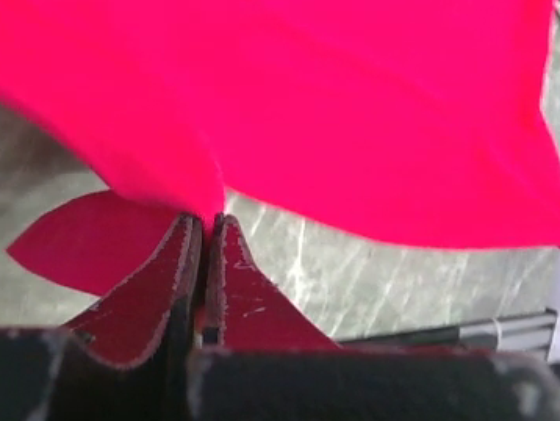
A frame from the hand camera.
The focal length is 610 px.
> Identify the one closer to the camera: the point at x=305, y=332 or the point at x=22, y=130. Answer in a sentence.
The closer one is the point at x=305, y=332.
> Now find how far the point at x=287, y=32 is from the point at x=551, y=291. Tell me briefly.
Somewhere around 63.3 cm.
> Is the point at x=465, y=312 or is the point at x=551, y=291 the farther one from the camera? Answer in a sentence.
The point at x=551, y=291 is farther.
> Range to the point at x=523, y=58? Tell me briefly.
About 57.3 cm.
